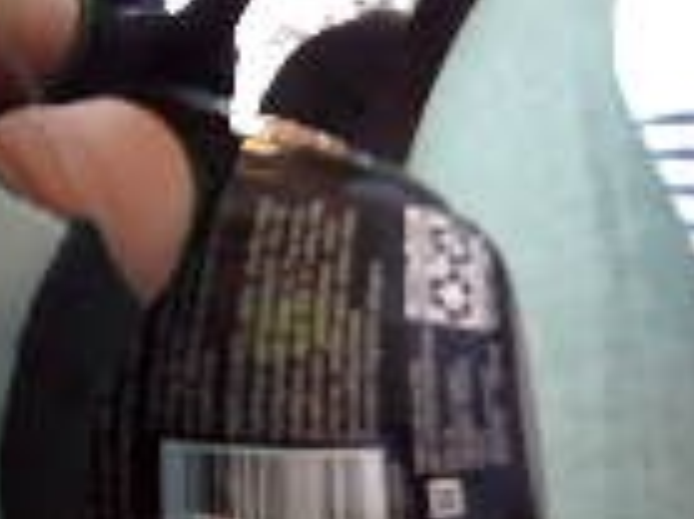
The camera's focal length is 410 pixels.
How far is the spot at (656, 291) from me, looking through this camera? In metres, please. Its depth is about 0.128m.
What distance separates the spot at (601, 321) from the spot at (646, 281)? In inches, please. Close to 1.1in.
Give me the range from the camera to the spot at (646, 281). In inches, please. The depth is 5.3in.
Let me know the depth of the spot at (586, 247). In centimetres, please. It's about 16.5cm away.
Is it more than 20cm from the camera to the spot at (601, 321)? No.
